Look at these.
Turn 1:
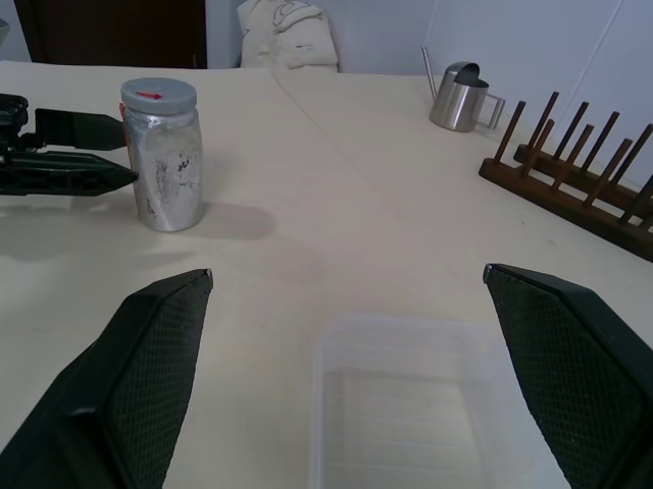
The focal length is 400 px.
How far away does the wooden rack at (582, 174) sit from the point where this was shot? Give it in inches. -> About 19.5 inches
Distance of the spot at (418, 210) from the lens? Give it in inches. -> About 16.2 inches
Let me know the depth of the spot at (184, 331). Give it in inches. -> About 3.2 inches
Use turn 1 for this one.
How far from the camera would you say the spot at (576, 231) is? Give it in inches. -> About 16.6 inches
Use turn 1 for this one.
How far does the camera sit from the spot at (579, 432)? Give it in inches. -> About 2.7 inches
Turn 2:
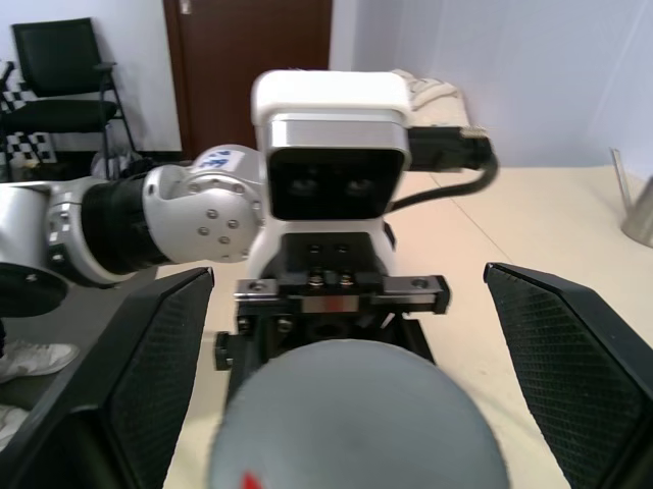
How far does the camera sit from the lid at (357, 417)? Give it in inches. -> About 2.7 inches
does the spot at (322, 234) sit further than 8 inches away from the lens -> No
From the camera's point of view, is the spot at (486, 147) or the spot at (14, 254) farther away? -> The spot at (14, 254)
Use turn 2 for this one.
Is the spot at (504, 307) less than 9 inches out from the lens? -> Yes
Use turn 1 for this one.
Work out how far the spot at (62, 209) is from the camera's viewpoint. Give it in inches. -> About 12.9 inches
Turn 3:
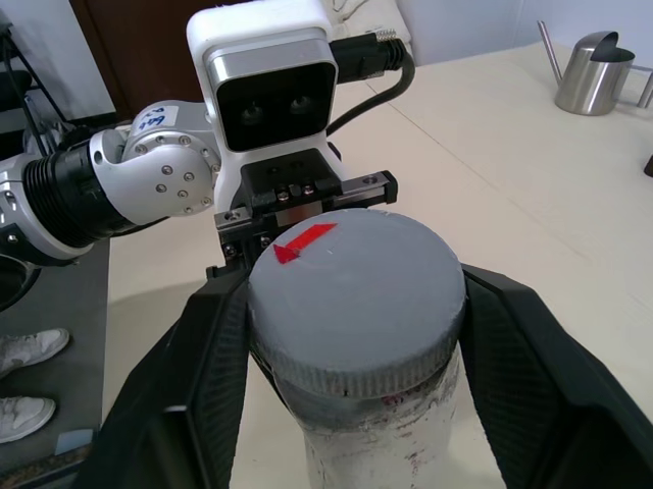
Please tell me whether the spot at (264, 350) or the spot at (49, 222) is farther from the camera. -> The spot at (49, 222)
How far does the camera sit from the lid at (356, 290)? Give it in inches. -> About 3.5 inches
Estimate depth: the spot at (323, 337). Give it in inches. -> About 3.2 inches
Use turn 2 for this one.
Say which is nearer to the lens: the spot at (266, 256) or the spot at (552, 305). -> The spot at (552, 305)
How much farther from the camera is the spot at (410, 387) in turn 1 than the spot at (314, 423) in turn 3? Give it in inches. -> 6.0 inches
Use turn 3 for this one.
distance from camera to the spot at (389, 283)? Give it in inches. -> About 3.5 inches
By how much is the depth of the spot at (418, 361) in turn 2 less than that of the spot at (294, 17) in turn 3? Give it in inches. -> 1.9 inches
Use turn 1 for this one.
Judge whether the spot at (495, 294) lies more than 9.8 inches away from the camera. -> No
